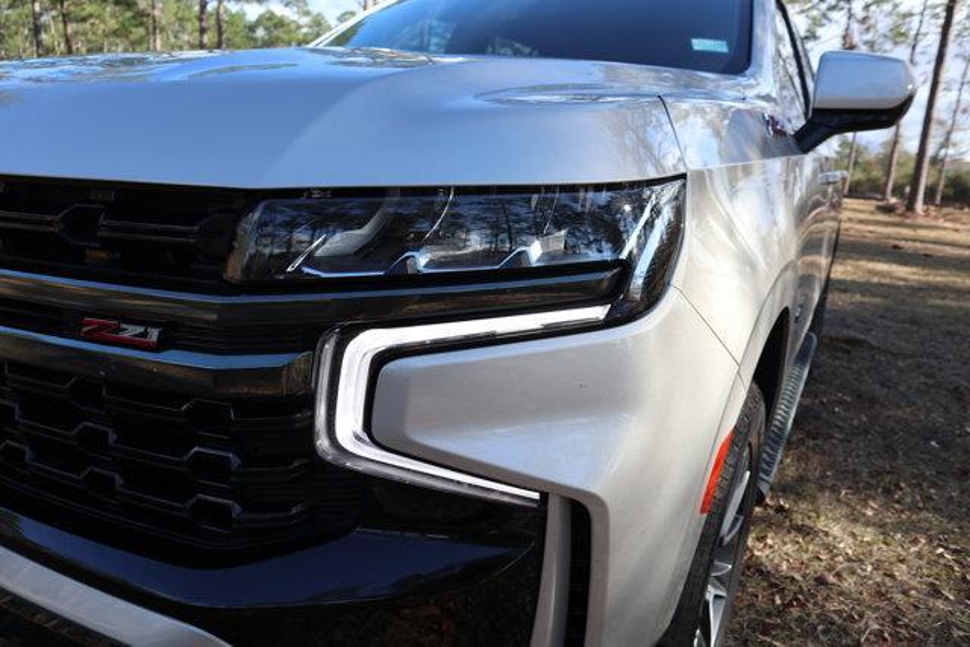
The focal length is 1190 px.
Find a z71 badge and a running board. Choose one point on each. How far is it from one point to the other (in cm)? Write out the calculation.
Z71 badge: at (120, 332), depth ≈ 161.4 cm
Running board: at (785, 415), depth ≈ 305.3 cm
Gap in the image plane ≈ 128.7 cm
Depth gap = 305.3 − 161.4 = 143.9 cm
Distance = √(gap in the image plane² + depth gap²) = √(128.7² + 143.9²) = 193.1 cm
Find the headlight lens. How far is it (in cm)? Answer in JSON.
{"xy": [458, 231], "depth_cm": 159.7}
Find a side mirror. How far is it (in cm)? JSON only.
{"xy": [857, 96], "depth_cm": 242.6}
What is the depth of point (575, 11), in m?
2.80
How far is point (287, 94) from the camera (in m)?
1.65
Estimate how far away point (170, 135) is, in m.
1.62
